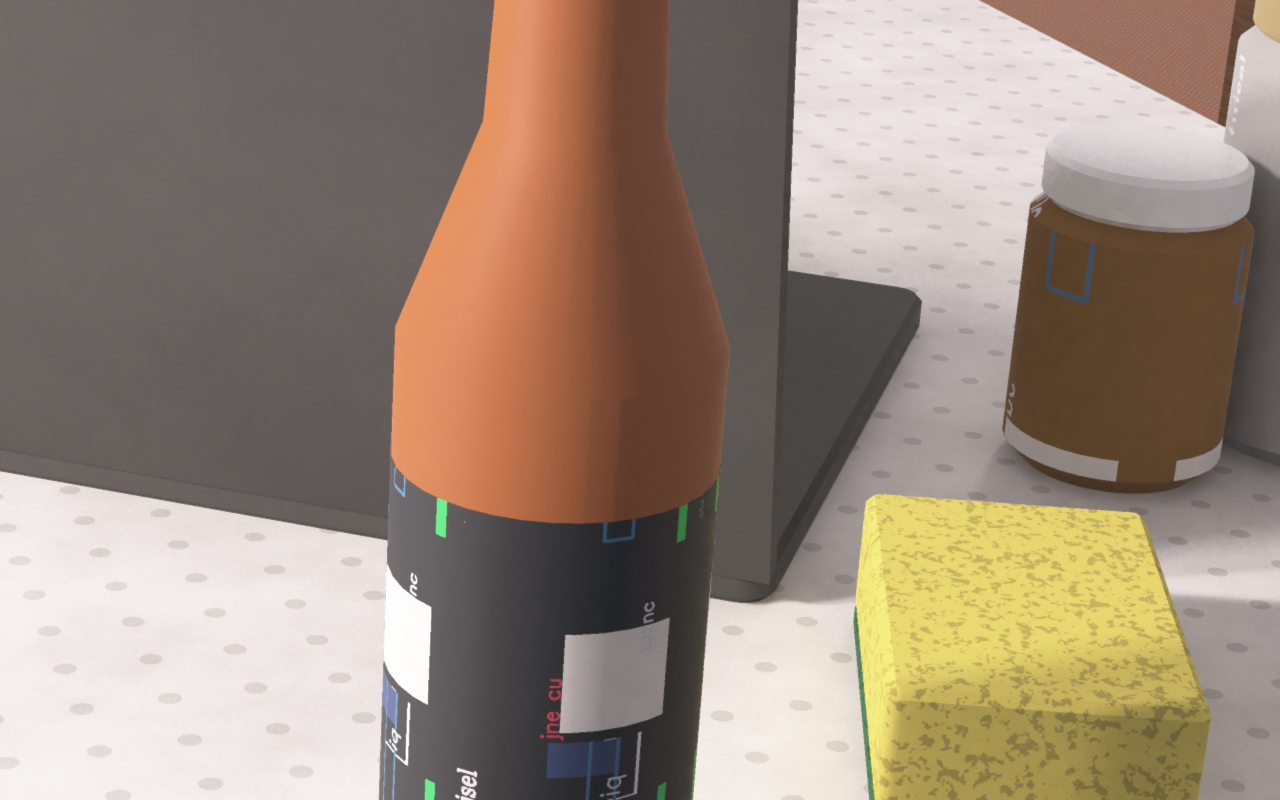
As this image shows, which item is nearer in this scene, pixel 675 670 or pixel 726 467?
pixel 675 670

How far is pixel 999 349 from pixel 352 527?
10.31 inches

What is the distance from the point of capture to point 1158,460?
0.788 metres

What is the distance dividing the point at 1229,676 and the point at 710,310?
26.3 cm

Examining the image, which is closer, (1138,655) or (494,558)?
(494,558)

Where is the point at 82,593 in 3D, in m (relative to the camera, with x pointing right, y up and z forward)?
(-0.140, -0.049, 0.694)

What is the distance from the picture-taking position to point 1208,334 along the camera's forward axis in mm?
779

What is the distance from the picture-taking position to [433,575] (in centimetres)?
48.7

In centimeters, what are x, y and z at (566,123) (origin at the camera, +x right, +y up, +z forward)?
(-1.2, 4.6, 46.3)

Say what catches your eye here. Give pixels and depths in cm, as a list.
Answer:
- jar (1129, 307): 77.1 cm

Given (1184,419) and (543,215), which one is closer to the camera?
(543,215)

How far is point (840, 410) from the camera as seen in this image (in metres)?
0.811

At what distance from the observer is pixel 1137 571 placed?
661mm

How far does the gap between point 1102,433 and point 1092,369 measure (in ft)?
0.063

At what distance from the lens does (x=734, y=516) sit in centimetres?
69.8

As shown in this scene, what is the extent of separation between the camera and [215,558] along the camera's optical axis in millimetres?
718

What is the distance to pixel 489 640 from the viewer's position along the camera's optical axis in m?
0.485

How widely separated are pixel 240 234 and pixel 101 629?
104mm
